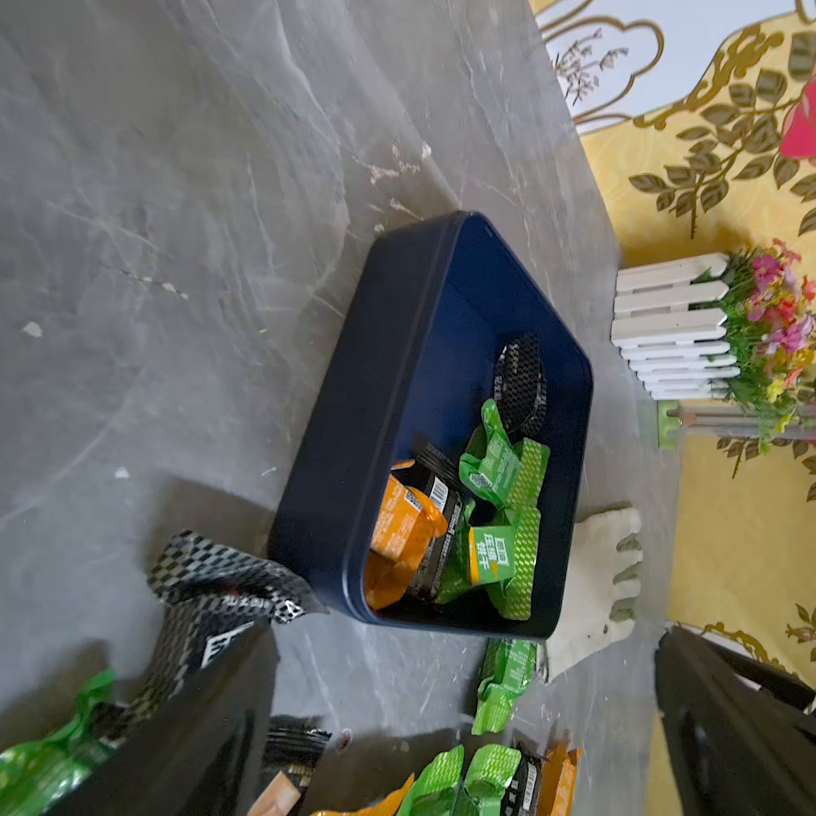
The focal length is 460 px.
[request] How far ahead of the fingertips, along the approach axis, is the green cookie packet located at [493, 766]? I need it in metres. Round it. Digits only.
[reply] 0.11
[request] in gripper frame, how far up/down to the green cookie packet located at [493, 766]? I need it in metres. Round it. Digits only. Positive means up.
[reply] -0.27
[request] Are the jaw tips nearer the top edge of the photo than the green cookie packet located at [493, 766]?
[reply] yes
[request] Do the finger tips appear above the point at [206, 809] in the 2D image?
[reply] yes
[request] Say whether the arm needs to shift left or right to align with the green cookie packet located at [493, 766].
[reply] right
